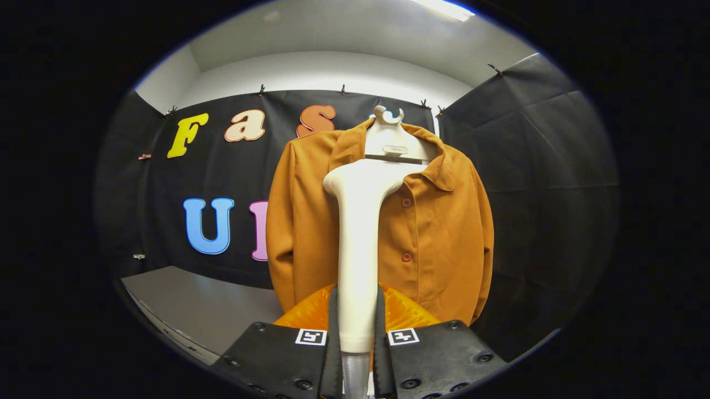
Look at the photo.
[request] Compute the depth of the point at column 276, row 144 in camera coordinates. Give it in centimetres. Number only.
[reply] 77.1
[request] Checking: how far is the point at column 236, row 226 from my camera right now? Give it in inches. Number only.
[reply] 27.5
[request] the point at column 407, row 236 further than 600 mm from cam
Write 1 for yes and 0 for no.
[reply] 0
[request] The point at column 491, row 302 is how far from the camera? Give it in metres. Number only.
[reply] 0.501
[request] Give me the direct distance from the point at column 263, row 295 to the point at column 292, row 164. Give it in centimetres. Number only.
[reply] 36.4
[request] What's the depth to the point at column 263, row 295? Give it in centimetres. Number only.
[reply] 35.7
